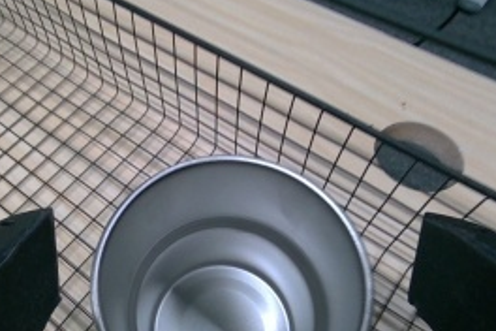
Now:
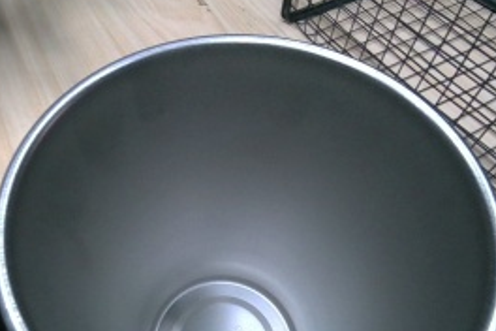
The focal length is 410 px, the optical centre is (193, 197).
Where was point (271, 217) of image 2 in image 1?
out of view
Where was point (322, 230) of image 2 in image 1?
out of view
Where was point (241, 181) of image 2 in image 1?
out of view
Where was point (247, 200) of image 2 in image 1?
out of view
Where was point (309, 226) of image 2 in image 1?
out of view
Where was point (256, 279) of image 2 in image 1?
out of view
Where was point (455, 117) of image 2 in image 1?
out of view
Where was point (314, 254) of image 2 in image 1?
out of view
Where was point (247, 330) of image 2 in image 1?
out of view
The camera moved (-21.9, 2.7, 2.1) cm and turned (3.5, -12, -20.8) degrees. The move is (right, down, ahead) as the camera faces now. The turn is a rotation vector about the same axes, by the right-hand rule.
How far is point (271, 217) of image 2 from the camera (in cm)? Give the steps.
Match in image 1: out of view, so can't triangulate
Depth by eye ≈ 11.5 cm
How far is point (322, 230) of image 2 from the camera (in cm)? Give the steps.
Match in image 1: out of view, so can't triangulate
Depth by eye ≈ 10.4 cm
